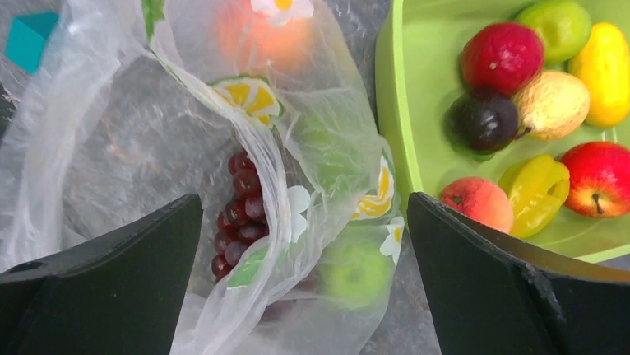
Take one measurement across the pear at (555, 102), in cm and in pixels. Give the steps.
True span ≈ 7.6 cm
Edge pixels: (523, 129), (582, 81)
Apparent span = √((582 - 523)² + (129 - 81)²) = 76 px
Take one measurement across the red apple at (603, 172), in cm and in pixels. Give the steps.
True span ≈ 7.6 cm
Edge pixels: (601, 142), (608, 216)
Apparent span = √((608 - 601)² + (216 - 142)²) = 74 px
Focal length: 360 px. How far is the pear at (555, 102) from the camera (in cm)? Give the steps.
Distance = focal length · true span / apparent span = 360 · 7.6 / 76 = 36.0 cm
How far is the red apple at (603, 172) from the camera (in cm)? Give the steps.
Distance = focal length · true span / apparent span = 360 · 7.6 / 74 = 37.0 cm
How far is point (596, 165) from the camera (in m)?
0.354
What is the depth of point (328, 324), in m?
0.257
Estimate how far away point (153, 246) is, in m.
0.103
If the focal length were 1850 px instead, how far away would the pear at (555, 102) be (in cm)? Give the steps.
Distance = focal length · true span / apparent span = 1850 · 7.6 / 76 = 185.0 cm
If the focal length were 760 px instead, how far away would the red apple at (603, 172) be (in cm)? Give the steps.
Distance = focal length · true span / apparent span = 760 · 7.6 / 74 = 78.1 cm
